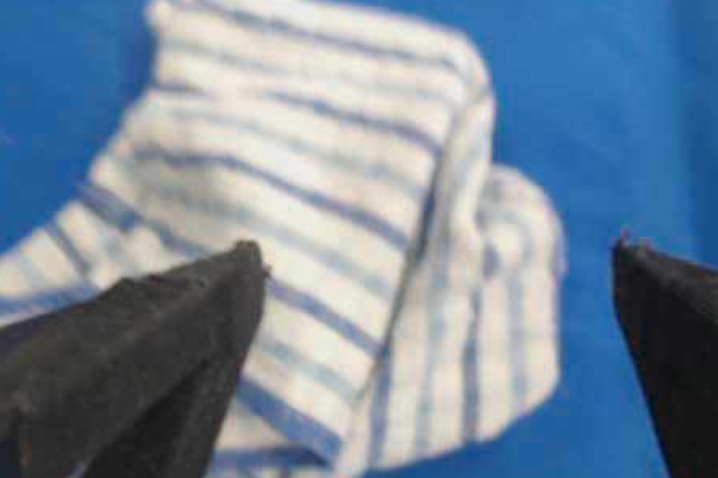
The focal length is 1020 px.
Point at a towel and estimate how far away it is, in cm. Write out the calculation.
Pixel: (331, 221)
Edges: (116, 132), (514, 421)
Span in the image = √((514 − 116)² + (421 − 132)²) = 492 px
Physical span ≈ 15.4 cm
Depth = focal length × physical span ÷ span in the image = 1020 × 15.4 ÷ 492 = 31.9 cm
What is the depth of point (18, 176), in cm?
32.6
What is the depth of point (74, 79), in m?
0.34
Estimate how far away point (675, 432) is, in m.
0.14
